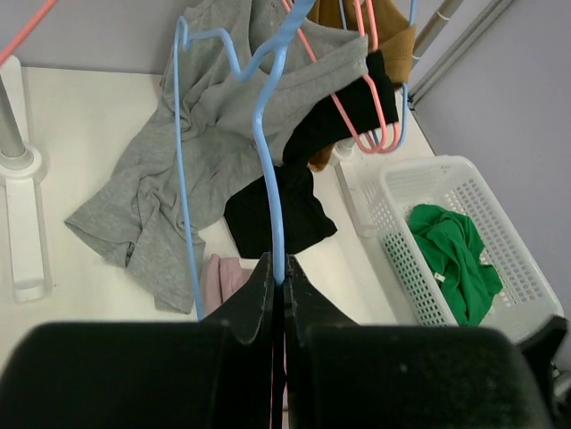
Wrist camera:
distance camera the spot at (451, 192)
Approx. 28.9 inches.
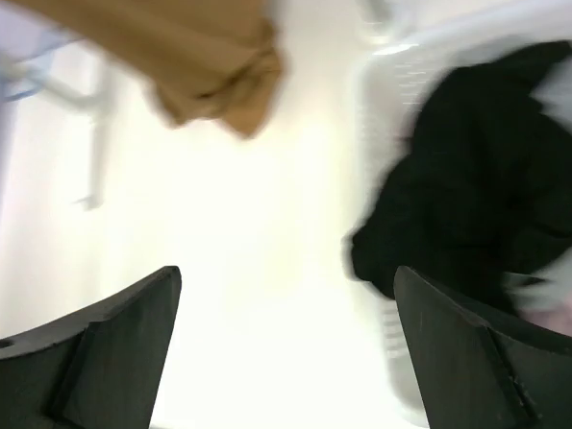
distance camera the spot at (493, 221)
Approx. 10.5 inches.
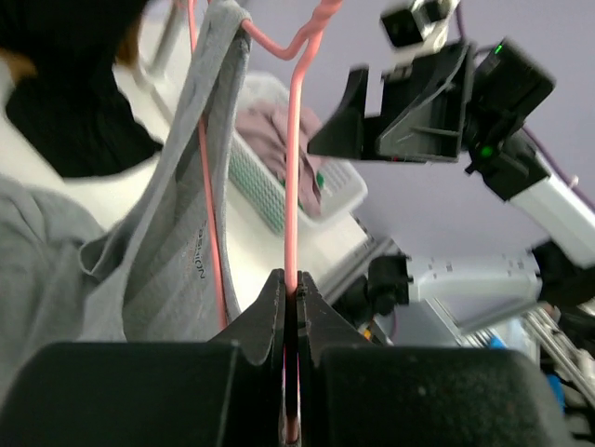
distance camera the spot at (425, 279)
Approx. 22.7 inches.
